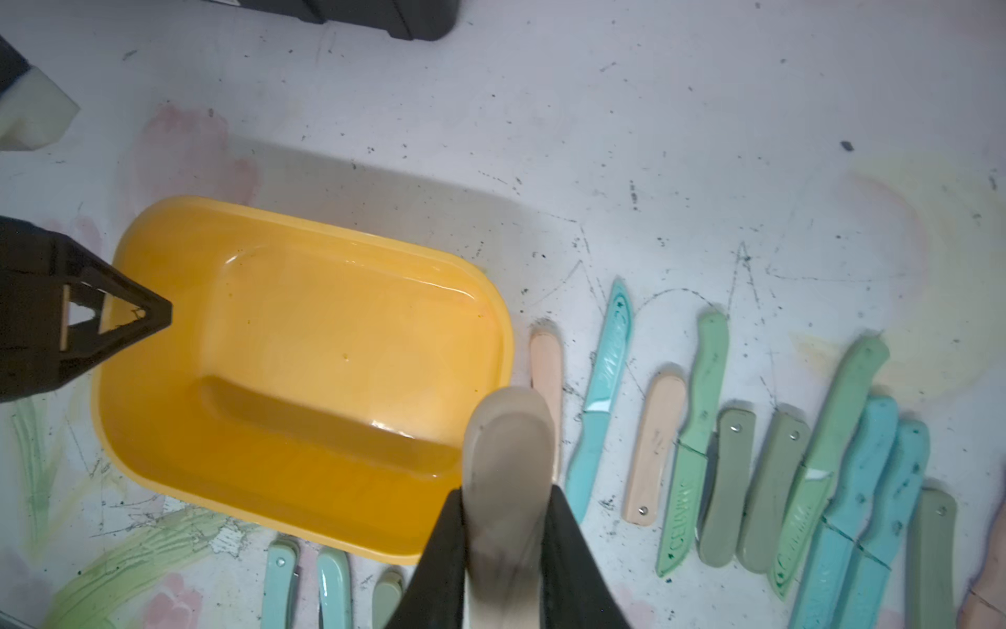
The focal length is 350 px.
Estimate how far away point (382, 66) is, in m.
0.260
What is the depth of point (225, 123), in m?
0.272
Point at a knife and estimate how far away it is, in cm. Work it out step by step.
Location: (867, 352)
Edge pixels: (771, 584), (874, 336)
Size in pixels = sqrt((874 - 771)**2 + (584 - 336)**2) = 269 px
Actual size ~ 16.5 cm
Depth = focal length * actual size / size in pixels = 350 * 16.5 / 269 = 21.5 cm
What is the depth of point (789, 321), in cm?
23.7
